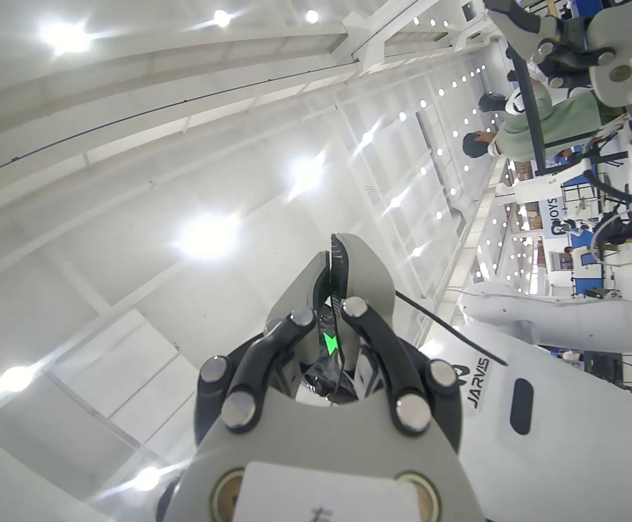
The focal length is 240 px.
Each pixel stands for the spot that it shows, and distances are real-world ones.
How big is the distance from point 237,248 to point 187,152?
2.45 metres

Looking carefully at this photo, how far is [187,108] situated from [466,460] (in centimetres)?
625.3

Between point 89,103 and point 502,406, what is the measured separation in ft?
22.28

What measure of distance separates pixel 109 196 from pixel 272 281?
3.97m

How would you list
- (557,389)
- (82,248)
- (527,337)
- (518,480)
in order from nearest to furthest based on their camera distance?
1. (518,480)
2. (557,389)
3. (527,337)
4. (82,248)

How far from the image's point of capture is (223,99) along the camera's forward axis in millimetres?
4935

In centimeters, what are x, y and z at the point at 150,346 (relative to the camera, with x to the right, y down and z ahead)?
(-393.7, 219.8, 495.6)

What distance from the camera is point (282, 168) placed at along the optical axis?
5.72m

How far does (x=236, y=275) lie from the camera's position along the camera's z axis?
5502 mm

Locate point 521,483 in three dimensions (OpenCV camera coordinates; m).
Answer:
(0.202, 0.247, 0.221)

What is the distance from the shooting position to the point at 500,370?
1.001ft

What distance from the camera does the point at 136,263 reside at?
15.826 feet

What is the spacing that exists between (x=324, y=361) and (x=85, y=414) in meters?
7.47

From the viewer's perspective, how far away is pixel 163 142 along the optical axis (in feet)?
16.25

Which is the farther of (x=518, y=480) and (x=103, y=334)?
(x=103, y=334)

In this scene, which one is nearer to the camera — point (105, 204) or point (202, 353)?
point (105, 204)

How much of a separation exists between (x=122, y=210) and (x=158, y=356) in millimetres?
3288

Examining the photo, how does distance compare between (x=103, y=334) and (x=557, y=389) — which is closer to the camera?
(x=557, y=389)

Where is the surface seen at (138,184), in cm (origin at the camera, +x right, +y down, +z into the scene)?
(-408.8, -138.5, 483.1)

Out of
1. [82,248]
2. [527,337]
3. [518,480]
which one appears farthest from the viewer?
[82,248]

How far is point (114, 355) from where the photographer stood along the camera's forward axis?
469.9 cm

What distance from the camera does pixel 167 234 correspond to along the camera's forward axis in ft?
16.52

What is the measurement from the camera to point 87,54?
357.5cm
